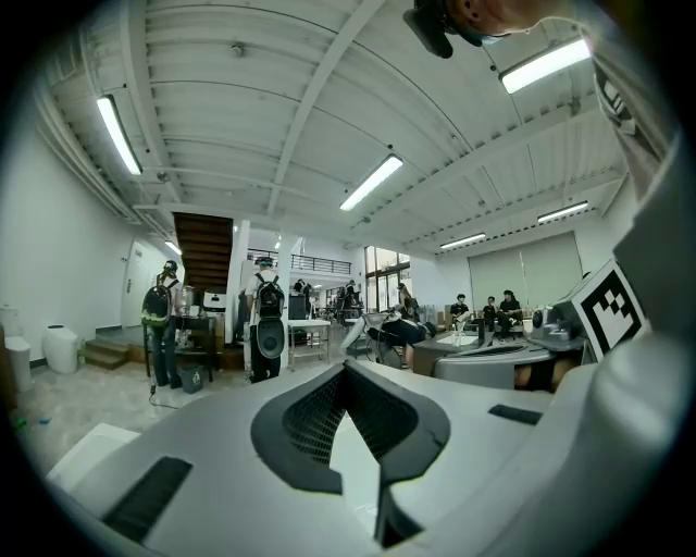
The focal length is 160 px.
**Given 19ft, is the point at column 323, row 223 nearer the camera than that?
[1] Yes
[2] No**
1

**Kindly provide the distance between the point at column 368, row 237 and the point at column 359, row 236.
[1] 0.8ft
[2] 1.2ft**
1

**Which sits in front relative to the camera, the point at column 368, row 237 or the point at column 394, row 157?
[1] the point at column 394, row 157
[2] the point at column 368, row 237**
1

